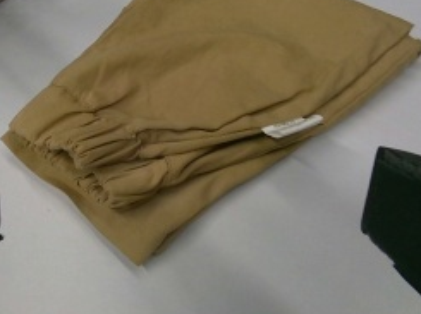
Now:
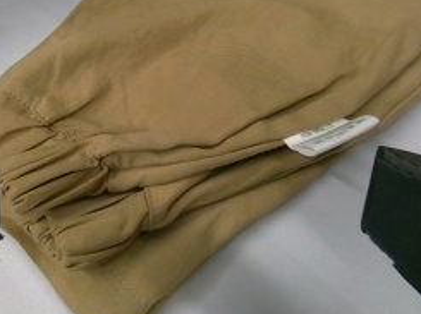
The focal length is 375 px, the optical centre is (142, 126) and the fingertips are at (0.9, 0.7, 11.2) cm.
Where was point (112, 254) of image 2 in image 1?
[142, 199]
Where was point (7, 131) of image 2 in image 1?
[65, 113]
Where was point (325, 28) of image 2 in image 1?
[294, 57]
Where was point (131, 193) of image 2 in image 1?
[154, 160]
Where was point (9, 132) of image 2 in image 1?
[66, 114]
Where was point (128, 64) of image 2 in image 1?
[153, 72]
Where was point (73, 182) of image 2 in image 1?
[116, 148]
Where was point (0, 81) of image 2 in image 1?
[58, 78]
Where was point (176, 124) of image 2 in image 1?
[186, 115]
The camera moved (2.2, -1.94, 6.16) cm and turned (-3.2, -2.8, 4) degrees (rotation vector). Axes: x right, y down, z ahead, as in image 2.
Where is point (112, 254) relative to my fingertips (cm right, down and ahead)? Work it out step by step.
Match in image 1: (142, 199)
Lens distortion: small
Corrected for the turn = (142, 199) rotated by (3.2, 2.8, -4) degrees = (165, 177)
Shift in y = 177 - 254 = -77 px
Pixels from centre = 177 - 126 = 51 px
Depth = (focal length · move down - pixels from centre · move ahead) / shift = (375 · (-1.94) - 51 · 6.16) / (-77) = (-727.5 - 314.16) / (-77) = -1041.66 / (-77) = 13.5 cm
Right of the camera = (x - centre x) · depth / focal length = (112 - 142) · 13.5 / 375 = -1.1 cm
Down from the camera = (y - centre y) · depth / focal length = (254 - 126) · 13.5 / 375 = 4.6 cm
From the fingertips = (right, down, depth) - fingertips = (-1.1, 4.6, 13.5) - (0.9, 0.7, 11.2) = (-2.0, 3.9, 2.3) cm
Between the fingers? no
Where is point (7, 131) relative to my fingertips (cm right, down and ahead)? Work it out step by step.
Match in image 1: (65, 113)
Lens distortion: small
Corrected for the turn = (65, 113) rotated by (3.2, 2.8, -4) degrees = (82, 97)
Shift in x = 82 - 7 = 75 px
Pixels from centre = 82 - 142 = -60 px
Depth = (focal length · move right - pixels from centre · move ahead) / shift = (375 · 2.2 - (-60) · 6.16) / 75 = (825 - (-369.6)) / 75 = 1194.6 / 75 = 15.9 cm
Right of the camera = (x - centre x) · depth / focal length = (7 - 142) · 15.9 / 375 = -5.7 cm
Down from the camera = (y - centre y) · depth / focal length = (131 - 126) · 15.9 / 375 = 0.2 cm
From the fingertips = (right, down, depth) - fingertips = (-5.7, 0.2, 15.9) - (0.9, 0.7, 11.2) = (-6.6, -0.5, 4.7) cm
Between the fingers? no
